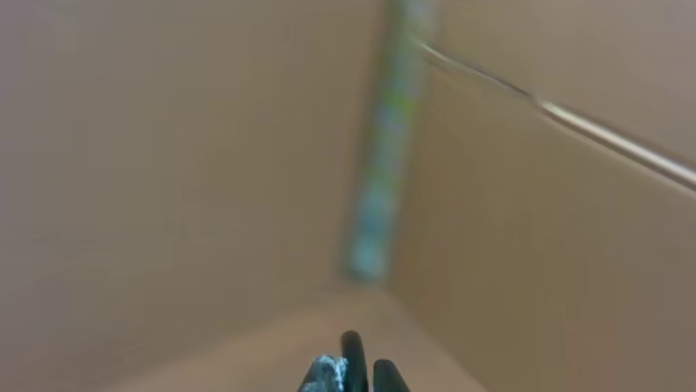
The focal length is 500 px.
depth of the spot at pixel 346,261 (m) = 0.86
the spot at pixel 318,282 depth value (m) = 0.84
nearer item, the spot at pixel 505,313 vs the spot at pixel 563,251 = spot at pixel 563,251
